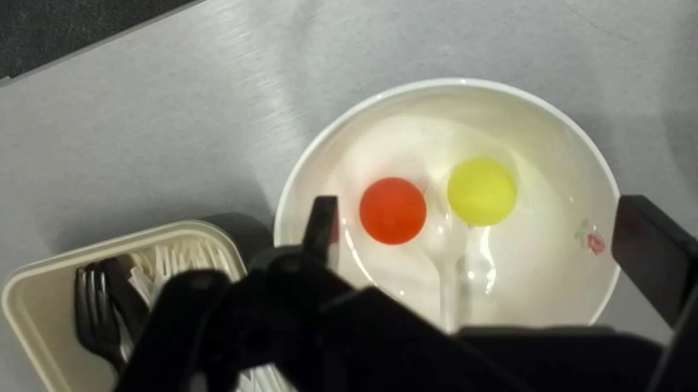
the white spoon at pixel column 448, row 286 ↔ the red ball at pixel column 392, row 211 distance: 2.4 inches
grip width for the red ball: 1.5 inches
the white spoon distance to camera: 12.1 inches
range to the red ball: 11.6 inches
